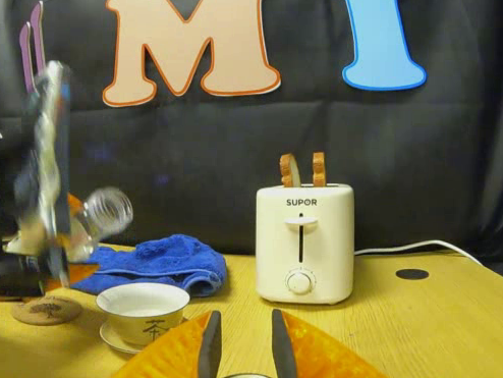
[request] Express the location of the white toaster relative to the camera as a 3D vector in inches, with the axes being x right, y down, z forward.
[reply] (2.6, 2.1, 15.0)
[request] If the camera's axes are x right, y down, z forward, what are the coordinates of the teacup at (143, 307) relative to the camera, in inches?
[reply] (-4.3, 6.0, 11.5)
